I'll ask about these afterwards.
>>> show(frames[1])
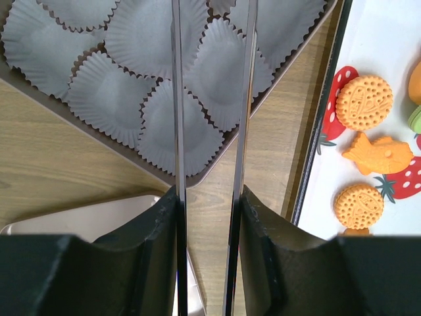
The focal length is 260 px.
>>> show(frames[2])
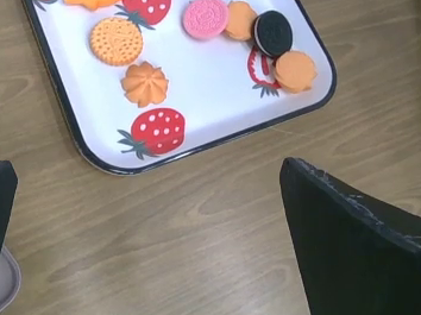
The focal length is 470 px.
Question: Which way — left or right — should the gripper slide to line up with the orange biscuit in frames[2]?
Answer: left

